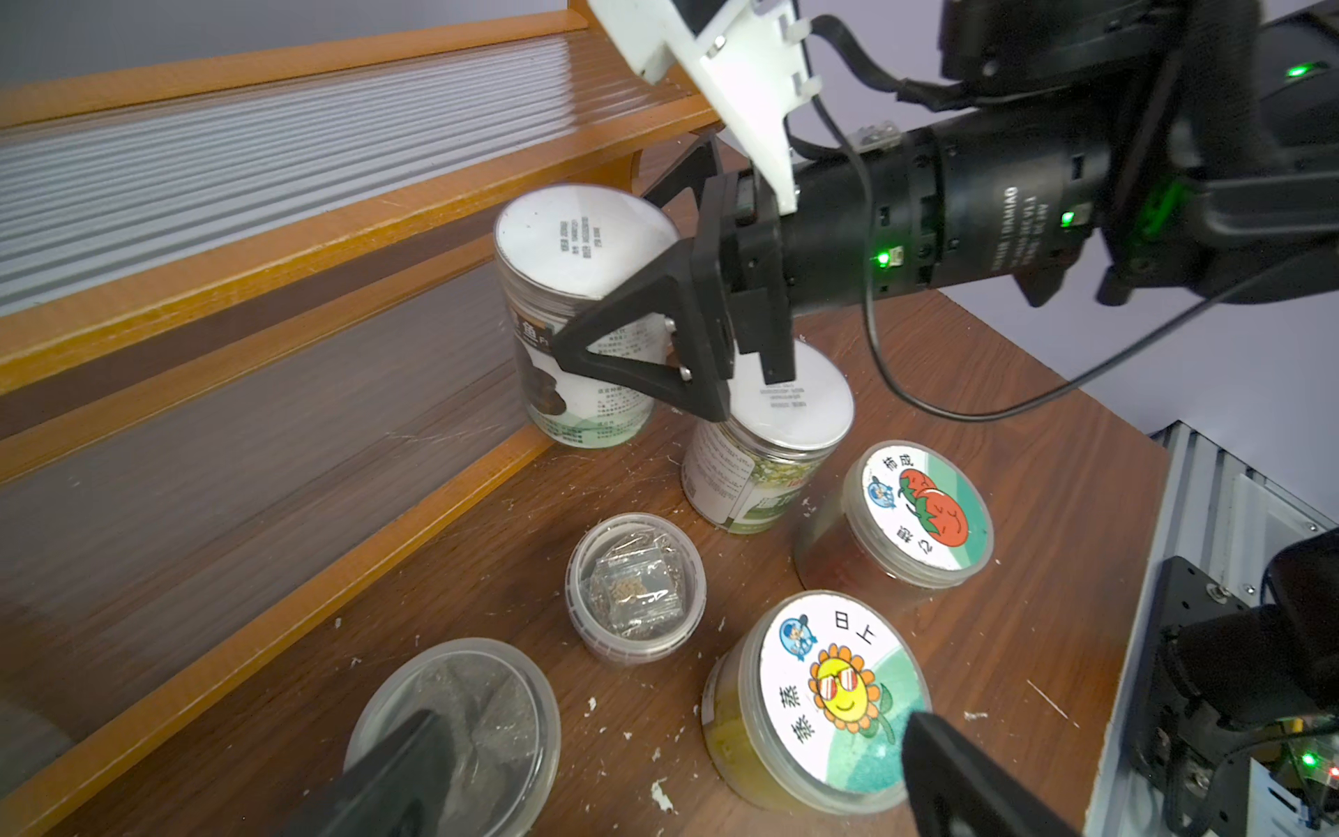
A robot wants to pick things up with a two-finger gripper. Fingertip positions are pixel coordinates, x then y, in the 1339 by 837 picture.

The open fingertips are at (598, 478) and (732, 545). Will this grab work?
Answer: No

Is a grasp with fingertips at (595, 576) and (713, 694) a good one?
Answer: No

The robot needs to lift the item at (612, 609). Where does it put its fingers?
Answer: [[553, 566], [705, 638]]

